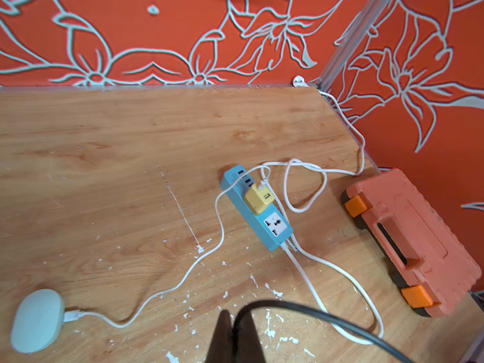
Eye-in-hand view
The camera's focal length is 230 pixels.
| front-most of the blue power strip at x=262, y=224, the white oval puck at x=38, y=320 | the white oval puck |
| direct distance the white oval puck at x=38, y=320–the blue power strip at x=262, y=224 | 12 in |
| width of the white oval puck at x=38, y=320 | 2 in |
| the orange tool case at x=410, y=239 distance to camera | 18 in |
